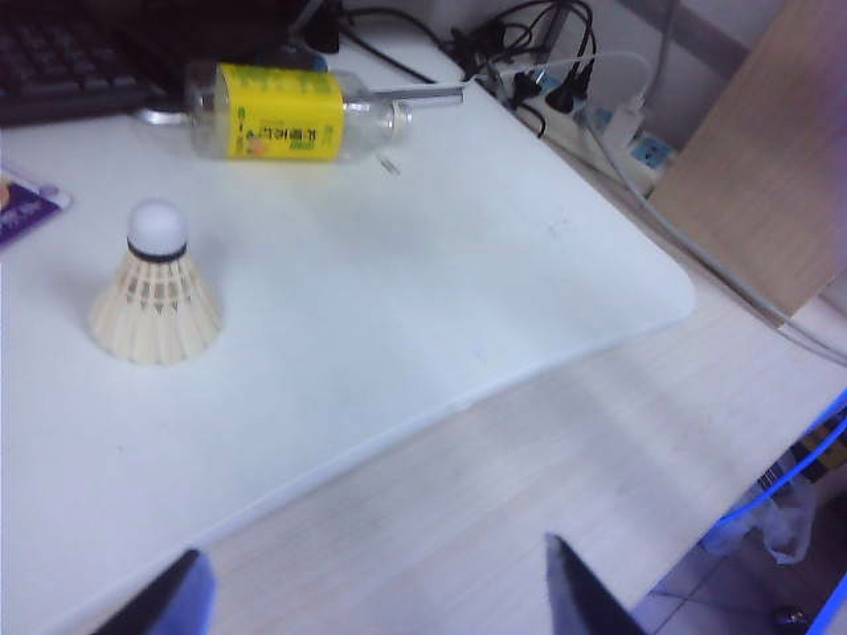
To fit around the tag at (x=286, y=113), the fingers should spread 8.1 centimeters.
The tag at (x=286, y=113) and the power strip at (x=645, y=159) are 46.3 centimeters apart.
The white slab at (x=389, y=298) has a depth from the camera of 41.0 centimeters.
